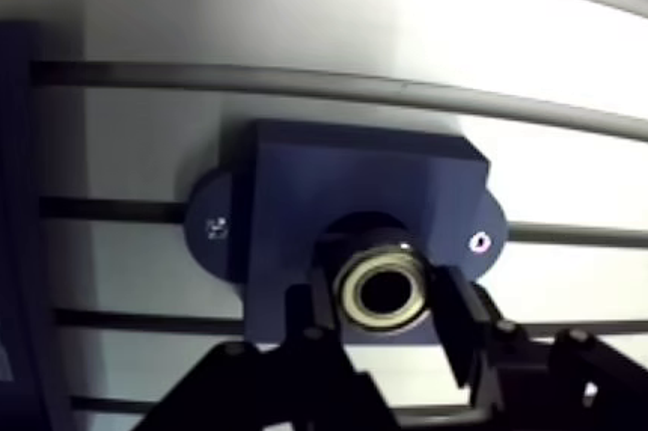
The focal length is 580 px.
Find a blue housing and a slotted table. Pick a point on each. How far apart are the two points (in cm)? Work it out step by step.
Blue housing: pixel (359, 172), depth ≈ 17.5 cm
Slotted table: pixel (642, 133), depth ≈ 20.7 cm
Gap across the image ≈ 13.1 cm
Depth gap = 20.7 − 17.5 = 3.2 cm
Distance = √(gap across the image² + depth gap²) = √(13.1² + 3.2²) = 13.5 cm
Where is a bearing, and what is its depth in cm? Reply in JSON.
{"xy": [386, 290], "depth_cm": 17.8}
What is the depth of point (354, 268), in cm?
17.0
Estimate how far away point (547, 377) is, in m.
0.108
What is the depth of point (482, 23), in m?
0.178
